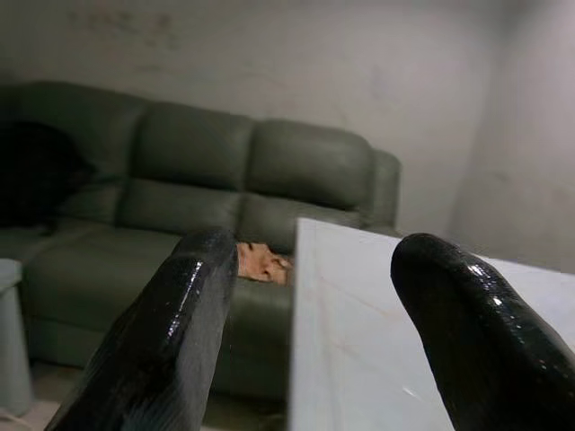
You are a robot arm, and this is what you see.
(1) Is the gap between the camera and the spot at column 322, row 238 smaller than 110 centimetres?
Solution: yes
(2) How far is the spot at column 450, row 265 from the spot at column 509, row 300? Answer in a sentence.
Solution: The distance of the spot at column 450, row 265 from the spot at column 509, row 300 is about 1.4 centimetres.
(3) For the log: distance between the spot at column 453, row 278 and the spot at column 402, row 259? Answer in a sentence.
Solution: Taking depth into account, the spot at column 453, row 278 and the spot at column 402, row 259 are 2.3 centimetres apart.
(4) Which is farther away in this picture, the spot at column 321, row 373 or the spot at column 450, row 265? Answer in a sentence.
Solution: Ranking the spot at column 321, row 373 and the spot at column 450, row 265 by depth, the farther comes out as the spot at column 321, row 373.
